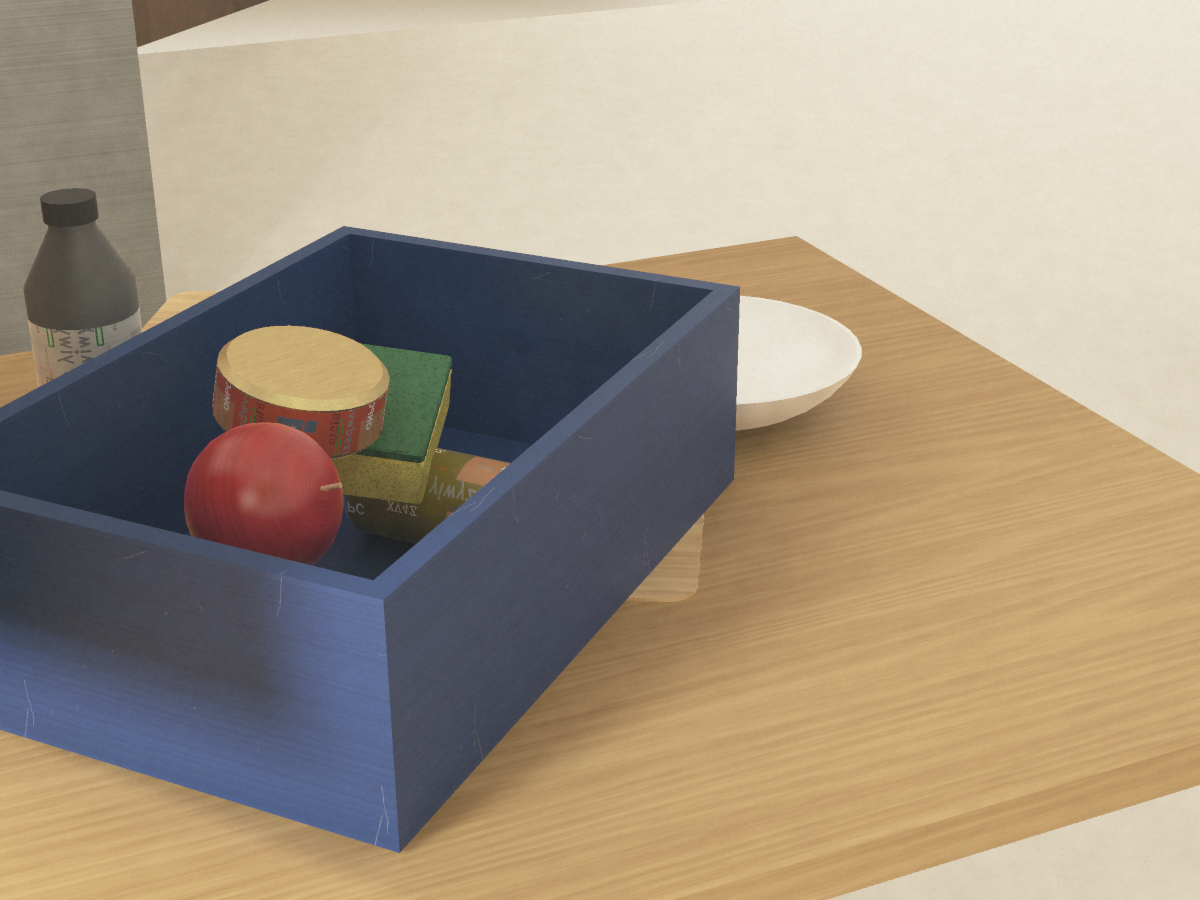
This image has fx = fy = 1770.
What depth would a depth sensor at the camera report for the point at (396,819)? Tell me briefly.
Its depth is about 72.0 centimetres.
Estimate the camera's range to the can at (303,386). Tell me briefly.
Roughly 85.6 centimetres.
What is the depth value of the point at (371,390)? Tell me briefly.
Approximately 86.8 centimetres.
What's the front-to-back distance from the point at (511,505) to the point at (102,452), relative to the camera? Tell me briefly.
Looks like 13.2 centimetres.
